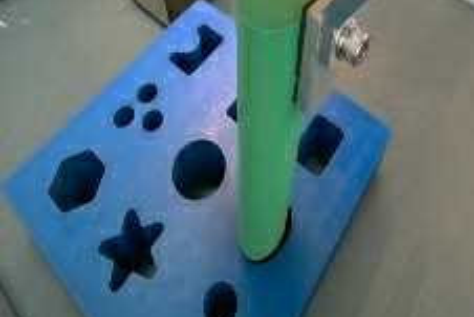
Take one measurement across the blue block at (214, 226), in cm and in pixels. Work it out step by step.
True span ≈ 23.0 cm
Edges: (67, 126), (313, 294)
Span in the image = √((313 − 67)² + (294 − 126)²) = 298 px
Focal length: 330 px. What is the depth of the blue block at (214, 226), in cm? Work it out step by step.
Depth = focal length × true span / span in the image = 330 × 23.0 / 298 = 25.5 cm
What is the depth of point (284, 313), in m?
0.213
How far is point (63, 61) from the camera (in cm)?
39.2
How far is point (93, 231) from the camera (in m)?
0.240
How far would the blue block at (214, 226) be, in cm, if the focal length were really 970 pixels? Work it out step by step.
Depth = focal length × true span / span in the image = 970 × 23.0 / 298 = 74.9 cm
